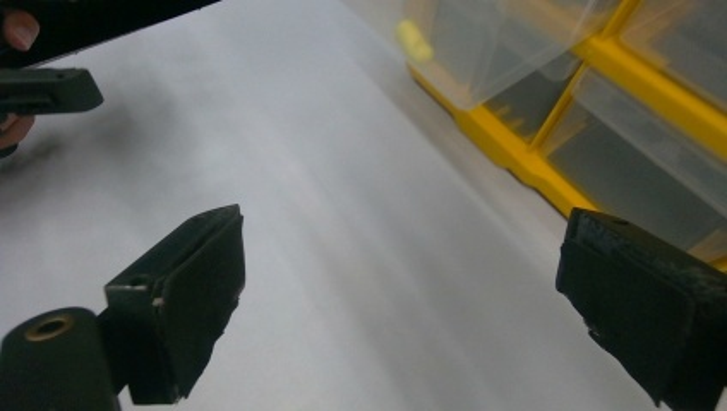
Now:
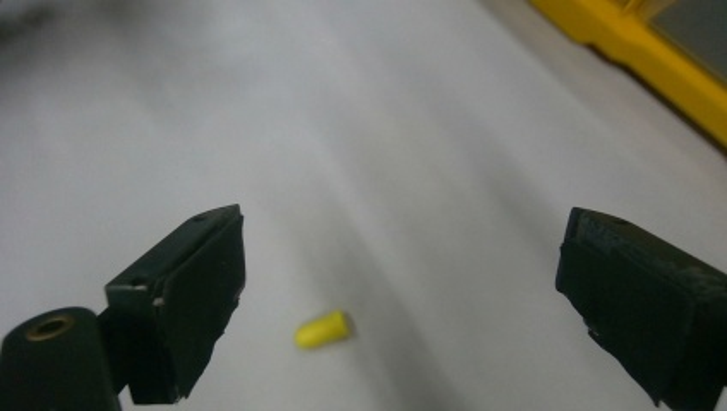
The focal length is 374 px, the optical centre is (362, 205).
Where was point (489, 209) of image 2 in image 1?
[424, 320]
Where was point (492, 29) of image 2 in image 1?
[430, 155]
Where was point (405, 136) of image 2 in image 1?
[356, 254]
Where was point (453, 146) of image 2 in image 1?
[395, 263]
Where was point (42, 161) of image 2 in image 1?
[43, 284]
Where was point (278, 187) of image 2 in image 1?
[248, 304]
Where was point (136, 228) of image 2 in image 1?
hidden
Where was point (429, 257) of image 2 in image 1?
[374, 366]
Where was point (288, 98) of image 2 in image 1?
[258, 221]
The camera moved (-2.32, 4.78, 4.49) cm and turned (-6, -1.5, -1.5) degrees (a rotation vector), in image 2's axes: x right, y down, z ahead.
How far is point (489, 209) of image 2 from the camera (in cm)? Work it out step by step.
Same point in image 1: (424, 320)
Lens distortion: small
With the camera's turn undone = (424, 320) rotated by (6, 1.5, 1.5) degrees = (430, 280)
Disparity in y = 280 - 209 = 71 px
Pixels from centre = 280 - 205 = 75 px
Depth = (focal length * move down - pixels from centre * move ahead) / disparity = (374 * 4.78 - 75 * 4.49) / 71 = (1787.72 - 336.75) / 71 = 1450.97 / 71 = 20.4 cm
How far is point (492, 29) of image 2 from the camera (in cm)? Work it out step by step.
Same point in image 1: (430, 155)
Lens distortion: small
With the camera's turn undone = (430, 155) rotated by (6, 1.5, 1.5) degrees = (443, 116)
Disparity in y = 116 - 29 = 87 px
Pixels from centre = 116 - 205 = -89 px
Depth = (focal length * move down - pixels from centre * move ahead) / disparity = (374 * 4.78 - (-89) * 4.49) / 87 = (1787.72 - (-399.61)) / 87 = 2187.33 / 87 = 25.1 cm
